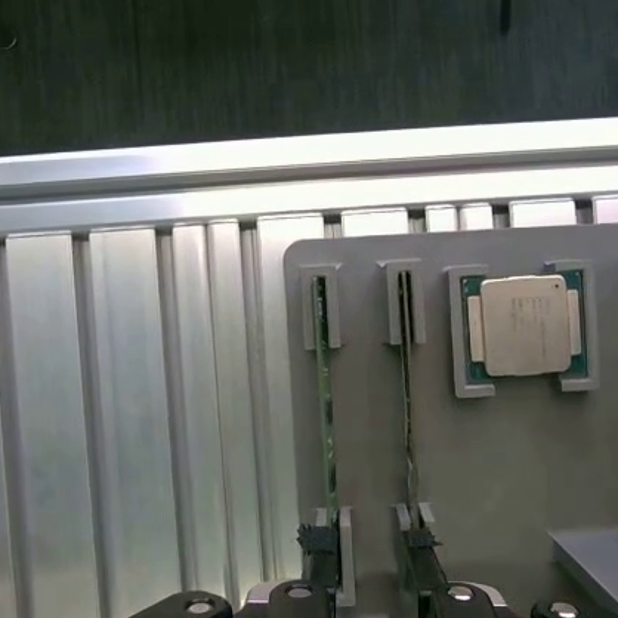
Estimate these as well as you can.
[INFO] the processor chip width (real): 38 millimetres
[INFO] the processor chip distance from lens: 254 millimetres
